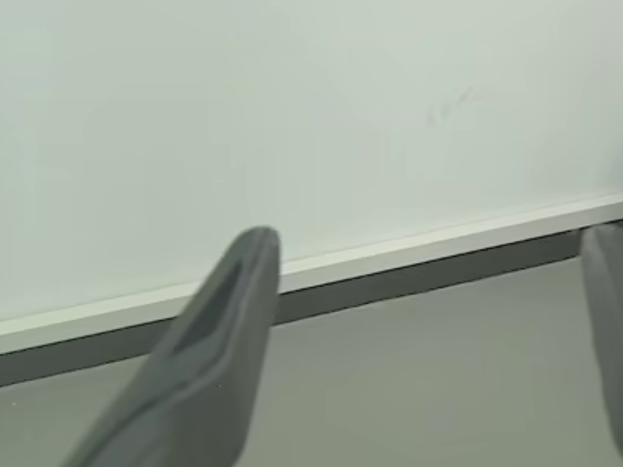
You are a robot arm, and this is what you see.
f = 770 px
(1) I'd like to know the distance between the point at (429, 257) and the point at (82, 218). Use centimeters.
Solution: ~30.4 centimeters.
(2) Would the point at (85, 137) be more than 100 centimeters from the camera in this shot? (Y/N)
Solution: N.
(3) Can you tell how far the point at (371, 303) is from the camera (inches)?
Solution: ~29.5 inches.
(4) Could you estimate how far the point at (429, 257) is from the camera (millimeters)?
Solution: ~712 millimeters.
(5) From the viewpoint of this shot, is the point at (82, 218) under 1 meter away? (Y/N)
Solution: Y.
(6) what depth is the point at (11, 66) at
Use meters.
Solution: ~0.546 meters.
